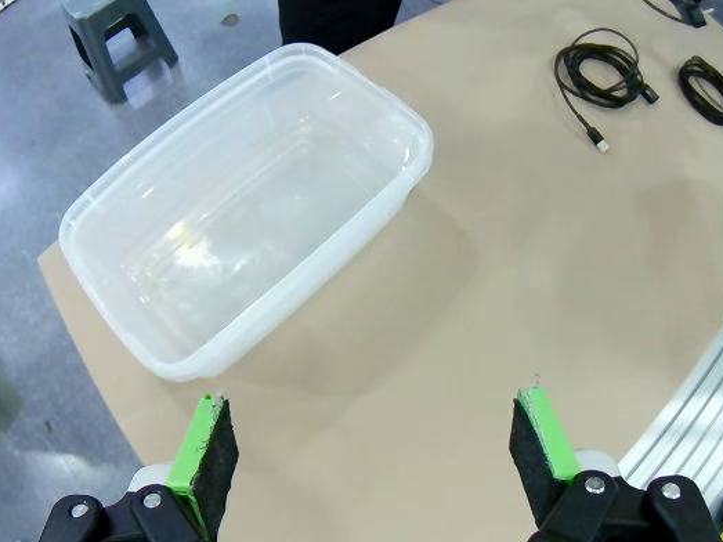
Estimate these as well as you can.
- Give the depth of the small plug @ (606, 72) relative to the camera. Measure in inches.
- approximately 25.6 inches
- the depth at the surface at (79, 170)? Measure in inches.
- approximately 65.3 inches
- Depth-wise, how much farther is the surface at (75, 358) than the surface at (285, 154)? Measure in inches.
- approximately 31.7 inches
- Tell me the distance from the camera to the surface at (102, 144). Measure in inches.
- approximately 66.9 inches
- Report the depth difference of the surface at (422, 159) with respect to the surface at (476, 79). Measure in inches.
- approximately -7.3 inches
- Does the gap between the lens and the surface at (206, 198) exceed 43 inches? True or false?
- false
